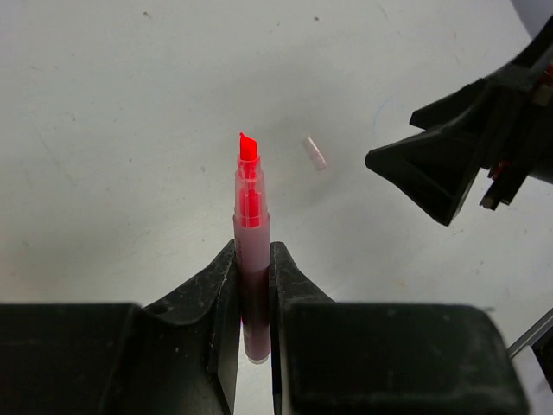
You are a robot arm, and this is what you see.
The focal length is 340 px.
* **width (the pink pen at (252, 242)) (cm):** 1.0
